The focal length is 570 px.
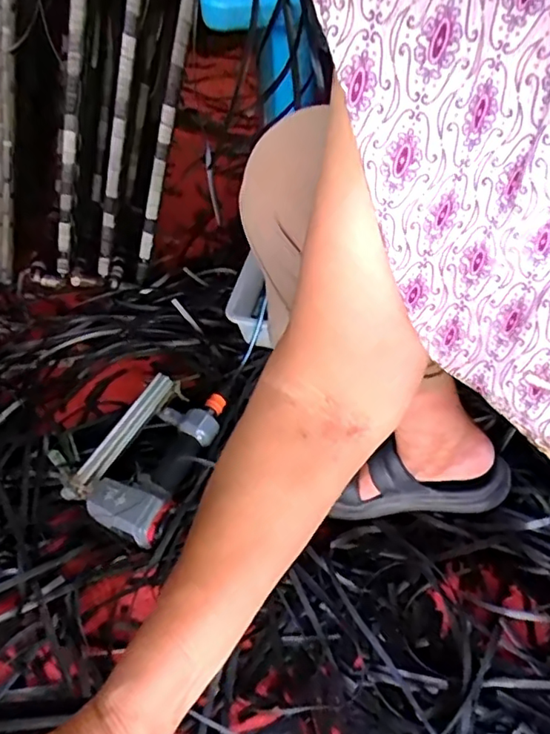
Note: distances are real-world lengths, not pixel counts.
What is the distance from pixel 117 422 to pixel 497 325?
634 mm

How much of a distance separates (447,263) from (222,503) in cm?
19.3

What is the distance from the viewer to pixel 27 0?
2.435ft

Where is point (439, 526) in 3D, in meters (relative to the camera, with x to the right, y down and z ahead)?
(0.209, 0.203, 0.726)

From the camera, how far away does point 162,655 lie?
0.32 metres

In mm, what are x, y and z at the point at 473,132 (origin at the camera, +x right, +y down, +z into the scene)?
(79, -93, 227)

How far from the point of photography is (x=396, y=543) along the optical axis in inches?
28.89

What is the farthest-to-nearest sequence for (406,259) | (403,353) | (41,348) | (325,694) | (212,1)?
(41,348)
(212,1)
(325,694)
(403,353)
(406,259)

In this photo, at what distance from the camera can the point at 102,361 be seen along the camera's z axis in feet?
3.05

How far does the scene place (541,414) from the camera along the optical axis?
0.900 feet

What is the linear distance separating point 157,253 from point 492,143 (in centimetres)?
96.6

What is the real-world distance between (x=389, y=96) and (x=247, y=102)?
1.69m

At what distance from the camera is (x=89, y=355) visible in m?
0.94

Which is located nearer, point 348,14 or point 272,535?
point 348,14

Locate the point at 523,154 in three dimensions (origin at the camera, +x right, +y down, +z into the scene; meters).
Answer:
(0.099, -0.085, 0.227)

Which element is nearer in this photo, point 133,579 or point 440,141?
point 440,141

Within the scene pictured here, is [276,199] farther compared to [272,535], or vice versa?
[276,199]

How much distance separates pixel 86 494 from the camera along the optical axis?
74.7 cm

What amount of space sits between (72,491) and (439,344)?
2.031 ft

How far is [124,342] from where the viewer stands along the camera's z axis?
37.84 inches

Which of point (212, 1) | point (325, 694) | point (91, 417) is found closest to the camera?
point (325, 694)

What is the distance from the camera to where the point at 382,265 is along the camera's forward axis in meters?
0.29

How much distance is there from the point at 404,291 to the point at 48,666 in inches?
24.05
